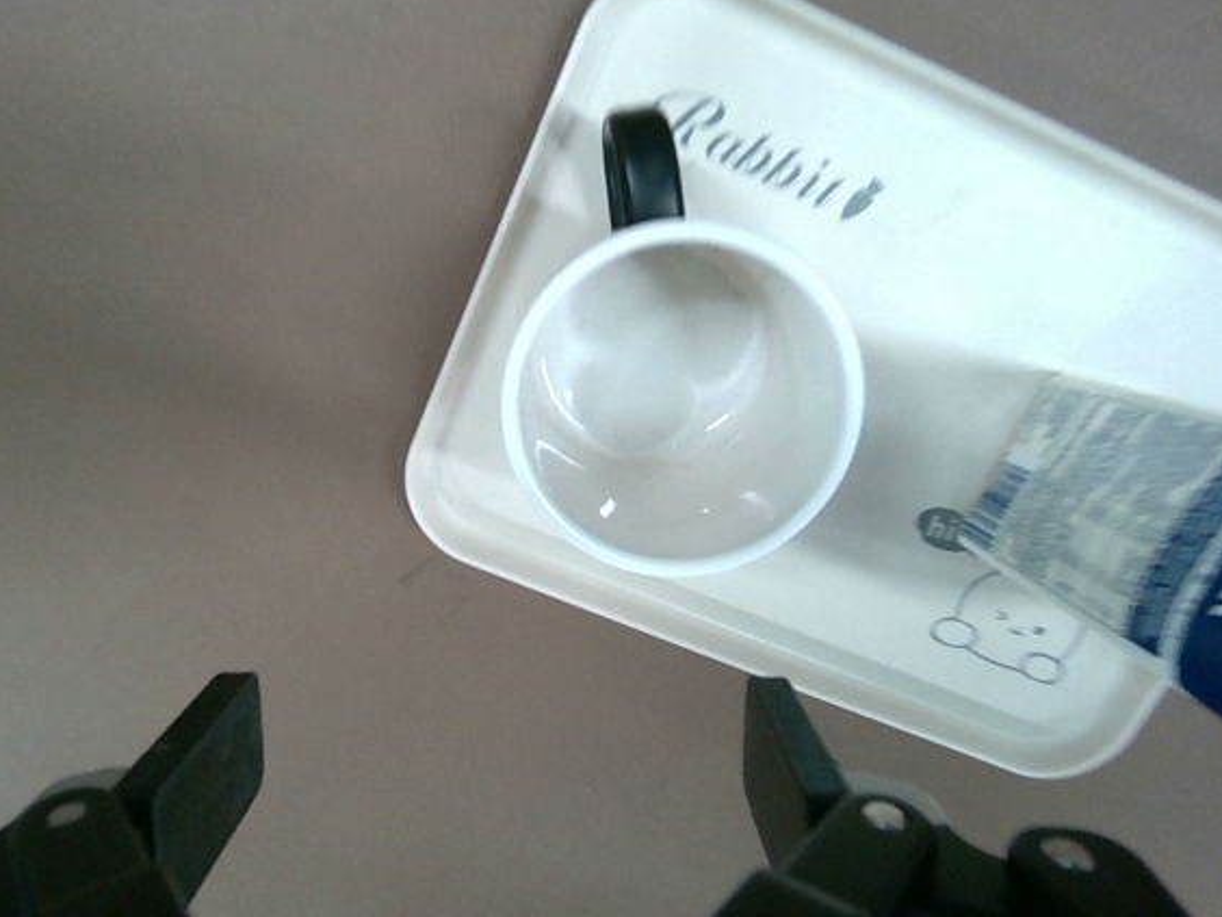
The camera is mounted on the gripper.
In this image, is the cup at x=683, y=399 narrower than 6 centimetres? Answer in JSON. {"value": false}
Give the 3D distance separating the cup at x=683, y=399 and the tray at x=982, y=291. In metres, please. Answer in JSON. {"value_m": 0.113}
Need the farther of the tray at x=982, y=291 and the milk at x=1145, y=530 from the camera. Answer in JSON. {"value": "tray"}
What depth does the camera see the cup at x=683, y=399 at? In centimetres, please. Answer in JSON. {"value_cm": 30.6}
